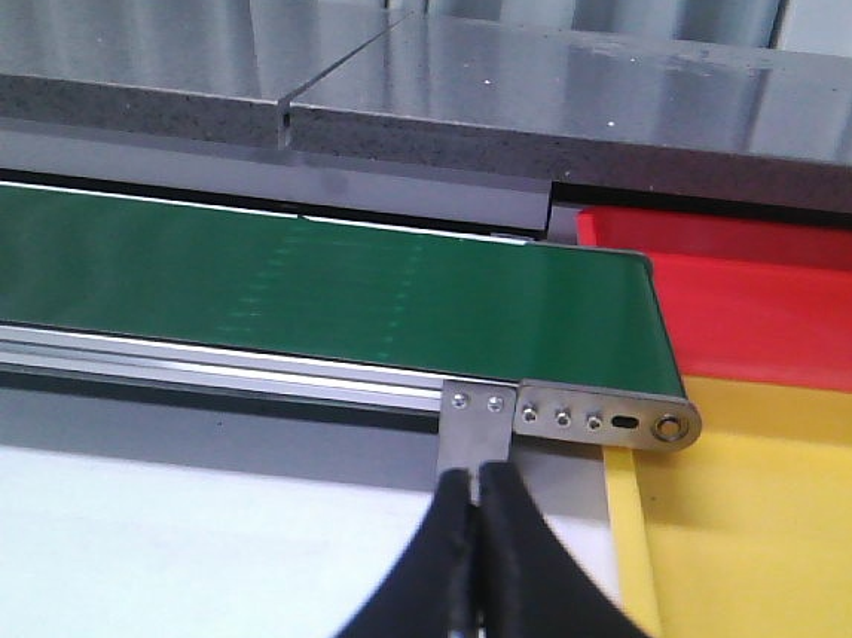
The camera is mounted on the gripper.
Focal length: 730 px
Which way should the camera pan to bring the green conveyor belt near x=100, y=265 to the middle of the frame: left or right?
left
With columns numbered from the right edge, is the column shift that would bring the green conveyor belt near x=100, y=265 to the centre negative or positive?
negative
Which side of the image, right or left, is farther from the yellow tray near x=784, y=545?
left
